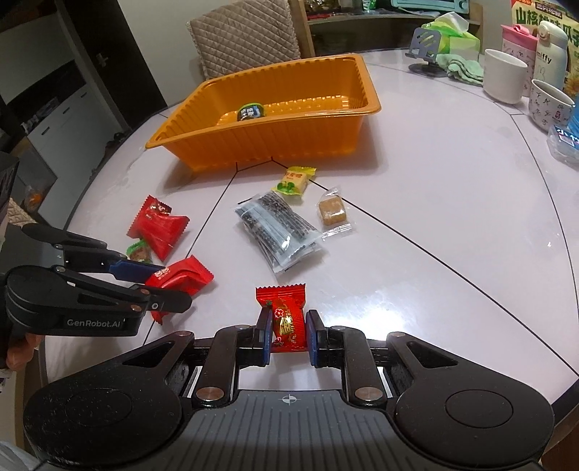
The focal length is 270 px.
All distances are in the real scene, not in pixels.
How far does the spot at pixel (513,248) sit from the spot at pixel (426,178)?
Answer: 11.5 centimeters
Now find how far the spot at pixel (215,265) is from the spot at pixel (355,24).
Answer: That's roughly 148.9 centimeters.
What is the distance between the camera and the spot at pixel (438,336)?
Answer: The camera is 16.5 centimeters from the spot at pixel (438,336).
